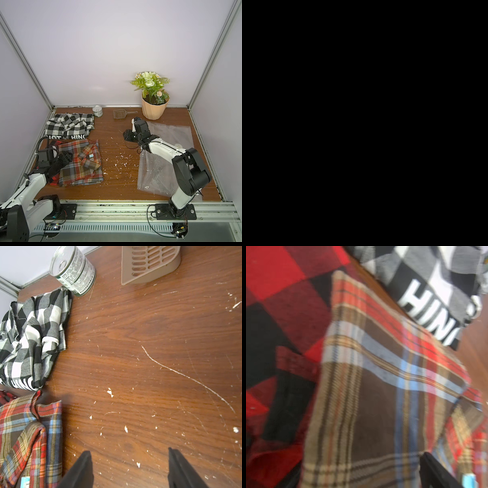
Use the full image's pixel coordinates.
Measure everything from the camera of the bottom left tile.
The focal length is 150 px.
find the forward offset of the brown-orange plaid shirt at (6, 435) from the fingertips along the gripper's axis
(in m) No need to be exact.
0.17 meters

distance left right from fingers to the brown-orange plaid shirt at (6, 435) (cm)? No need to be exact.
left: 24 centimeters

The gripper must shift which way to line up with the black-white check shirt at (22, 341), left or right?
left

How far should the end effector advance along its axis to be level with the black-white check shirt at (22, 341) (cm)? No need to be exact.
33 centimeters

